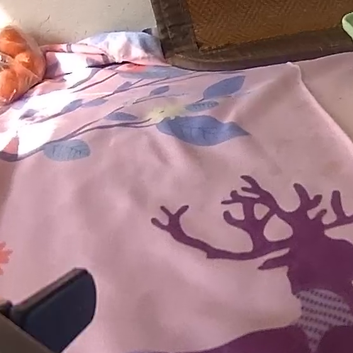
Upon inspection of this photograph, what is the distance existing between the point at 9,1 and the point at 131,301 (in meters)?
0.408

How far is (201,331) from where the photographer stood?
0.183 meters

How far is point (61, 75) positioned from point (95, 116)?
0.487 ft

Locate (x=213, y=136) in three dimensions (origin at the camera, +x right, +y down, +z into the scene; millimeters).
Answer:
(25, -26, 309)

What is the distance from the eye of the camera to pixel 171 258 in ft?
0.728

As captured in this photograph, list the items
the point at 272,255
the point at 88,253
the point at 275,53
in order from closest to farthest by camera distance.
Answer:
the point at 272,255 → the point at 88,253 → the point at 275,53

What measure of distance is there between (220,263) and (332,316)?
0.059m

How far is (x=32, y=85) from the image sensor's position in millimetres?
468

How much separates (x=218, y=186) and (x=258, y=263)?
6.4cm

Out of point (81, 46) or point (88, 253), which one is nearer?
point (88, 253)

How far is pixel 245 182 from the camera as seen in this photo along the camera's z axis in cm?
26.1

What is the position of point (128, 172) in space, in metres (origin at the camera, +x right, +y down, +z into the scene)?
(-0.030, -0.003, 0.291)

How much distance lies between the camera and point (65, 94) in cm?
42.4

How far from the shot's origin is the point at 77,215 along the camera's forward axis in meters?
0.262

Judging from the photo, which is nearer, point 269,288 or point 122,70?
point 269,288

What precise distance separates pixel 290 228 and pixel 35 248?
0.134 m

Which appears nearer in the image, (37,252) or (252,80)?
(37,252)

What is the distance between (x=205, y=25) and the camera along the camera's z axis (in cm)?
48.2

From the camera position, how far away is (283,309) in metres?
0.184

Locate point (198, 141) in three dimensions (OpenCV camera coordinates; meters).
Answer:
(0.014, -0.023, 0.307)

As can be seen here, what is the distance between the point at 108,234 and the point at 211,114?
0.132 metres

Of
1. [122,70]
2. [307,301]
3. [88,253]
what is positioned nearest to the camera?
[307,301]

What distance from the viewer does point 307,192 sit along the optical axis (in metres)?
0.244
